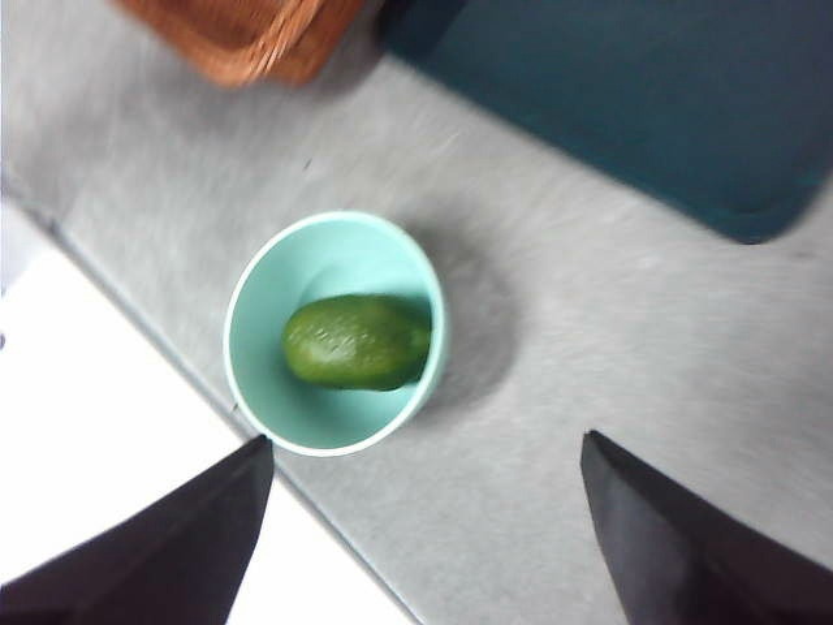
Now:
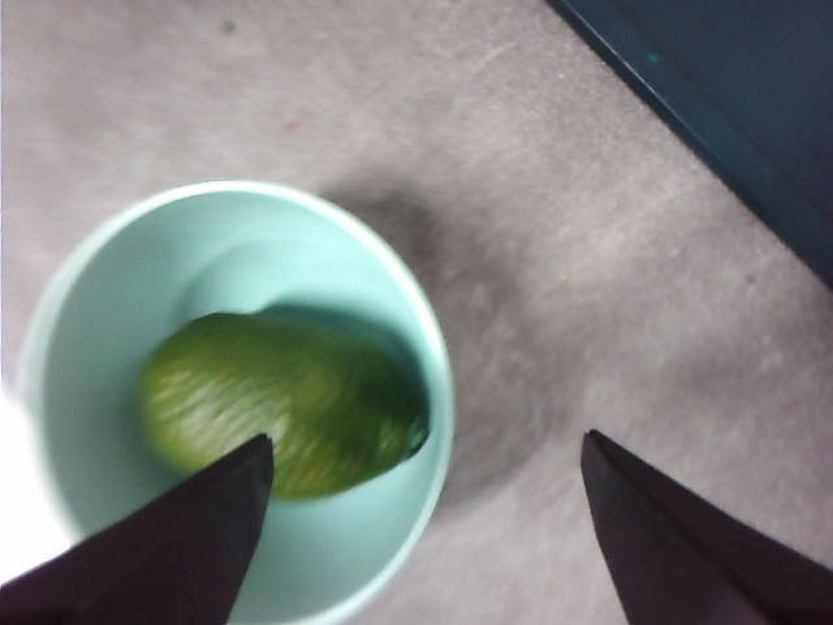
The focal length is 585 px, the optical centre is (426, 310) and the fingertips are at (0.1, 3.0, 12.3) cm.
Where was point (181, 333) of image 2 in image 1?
[300, 310]
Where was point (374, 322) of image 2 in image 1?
[408, 294]
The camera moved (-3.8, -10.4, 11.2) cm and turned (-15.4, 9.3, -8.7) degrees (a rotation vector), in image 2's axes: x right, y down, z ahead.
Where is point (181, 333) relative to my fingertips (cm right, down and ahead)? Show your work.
Match in image 1: (300, 310)
Lens distortion: small
Without the rotation = (300, 310) rotated by (15.4, -9.3, 8.7) degrees = (202, 116)
Parallax in y = 116 - 333 = -217 px
Pixels from centre = 116 - 310 = -194 px
Depth = (focal length * move down - pixels from centre * move ahead) / parallax = (585 * (-10.4) - (-194) * 11.2) / (-217) = (-6084 - (-2172.8)) / (-217) = -3911.2 / (-217) = 18.0 cm
Right of the camera = (x - centre x) * depth / focal length = (181 - 426) * 18.0 / 585 = -7.5 cm
Down from the camera = (y - centre y) * depth / focal length = (333 - 310) * 18.0 / 585 = 0.7 cm
From the fingertips = (right, down, depth) - fingertips = (-7.5, 0.7, 18.0) - (0.1, 3.0, 12.3) = (-7.6, -2.3, 5.7) cm
Would closing now pinch that exact spot? no
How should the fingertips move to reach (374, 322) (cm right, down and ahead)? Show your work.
Match in image 1: (408, 294)
Lens distortion: small
Without the rotation = (408, 294) rotated by (15.4, -9.3, 8.7) degrees = (324, 120)
Parallax in y = 120 - 322 = -202 px
Pixels from centre = 120 - 310 = -190 px
Depth = (focal length * move down - pixels from centre * move ahead) / parallax = (585 * (-10.4) - (-190) * 11.2) / (-202) = (-6084 - (-2128)) / (-202) = -3956 / (-202) = 19.6 cm
Right of the camera = (x - centre x) * depth / focal length = (374 - 426) * 19.6 / 585 = -1.7 cm
Down from the camera = (y - centre y) * depth / focal length = (322 - 310) * 19.6 / 585 = 0.4 cm
From the fingertips = (right, down, depth) - fingertips = (-1.7, 0.4, 19.6) - (0.1, 3.0, 12.3) = (-1.8, -2.6, 7.3) cm
Would closing now pinch that exact spot? no
